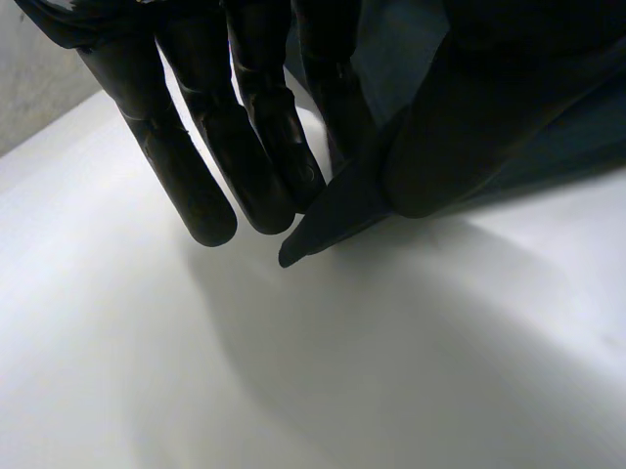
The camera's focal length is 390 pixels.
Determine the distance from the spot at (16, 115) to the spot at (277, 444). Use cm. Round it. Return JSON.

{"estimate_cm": 54}

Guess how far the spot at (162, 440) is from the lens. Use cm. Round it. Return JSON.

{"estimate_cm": 11}

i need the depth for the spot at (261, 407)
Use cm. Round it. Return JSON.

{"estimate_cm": 11}

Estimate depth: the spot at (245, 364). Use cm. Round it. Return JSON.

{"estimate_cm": 12}

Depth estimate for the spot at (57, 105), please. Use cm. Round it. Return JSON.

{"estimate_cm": 48}

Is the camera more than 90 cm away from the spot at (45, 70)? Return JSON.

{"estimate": false}

